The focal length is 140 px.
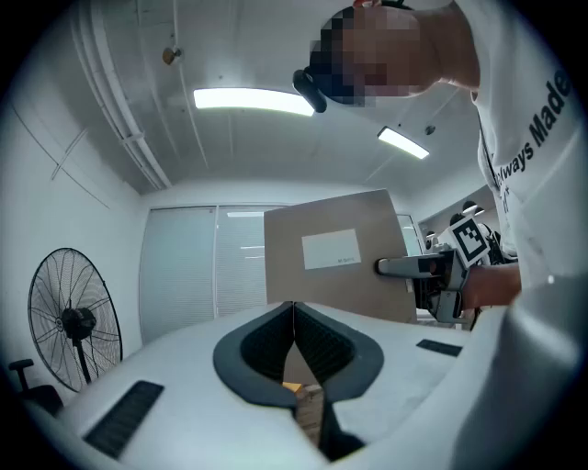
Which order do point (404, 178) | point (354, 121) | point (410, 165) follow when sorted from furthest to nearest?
1. point (404, 178)
2. point (410, 165)
3. point (354, 121)

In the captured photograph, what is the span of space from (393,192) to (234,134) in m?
3.868

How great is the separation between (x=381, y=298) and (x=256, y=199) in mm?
2100

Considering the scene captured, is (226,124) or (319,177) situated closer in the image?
(226,124)

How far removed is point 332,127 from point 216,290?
3167 millimetres

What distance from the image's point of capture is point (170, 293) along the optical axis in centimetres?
133.1

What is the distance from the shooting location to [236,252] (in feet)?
5.659

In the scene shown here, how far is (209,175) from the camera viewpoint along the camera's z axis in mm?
1960

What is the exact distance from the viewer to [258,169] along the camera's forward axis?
222.7cm

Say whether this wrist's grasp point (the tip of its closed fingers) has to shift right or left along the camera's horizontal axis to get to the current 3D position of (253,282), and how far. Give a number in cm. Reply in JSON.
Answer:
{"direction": "left", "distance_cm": 52.8}

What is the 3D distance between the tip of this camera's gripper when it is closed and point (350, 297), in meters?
0.093

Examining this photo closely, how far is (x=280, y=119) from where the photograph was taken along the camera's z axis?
76.25 inches

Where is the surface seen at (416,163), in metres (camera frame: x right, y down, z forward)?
(3.339, -1.942, 2.817)

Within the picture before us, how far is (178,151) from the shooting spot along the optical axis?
1.825 metres

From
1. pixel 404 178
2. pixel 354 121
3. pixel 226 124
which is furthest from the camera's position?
pixel 404 178

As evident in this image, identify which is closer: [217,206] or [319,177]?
[217,206]

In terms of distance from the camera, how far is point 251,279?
166.8 centimetres

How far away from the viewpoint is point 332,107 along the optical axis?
1.776m

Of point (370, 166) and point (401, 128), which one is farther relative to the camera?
point (370, 166)

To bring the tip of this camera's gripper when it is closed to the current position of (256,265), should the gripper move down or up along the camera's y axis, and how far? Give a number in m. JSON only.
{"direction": "down", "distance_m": 0.350}

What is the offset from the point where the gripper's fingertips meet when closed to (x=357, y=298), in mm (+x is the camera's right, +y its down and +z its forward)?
(75, 31, 54)

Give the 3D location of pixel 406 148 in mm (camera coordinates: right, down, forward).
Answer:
(1824, -1411, 1674)

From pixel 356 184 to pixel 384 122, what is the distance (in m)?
1.403

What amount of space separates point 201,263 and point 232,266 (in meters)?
0.413

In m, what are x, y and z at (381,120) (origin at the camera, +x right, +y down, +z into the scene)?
(1.663, -2.178, 1.938)

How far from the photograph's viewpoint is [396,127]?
203.4 centimetres

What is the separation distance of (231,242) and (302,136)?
7.281 feet
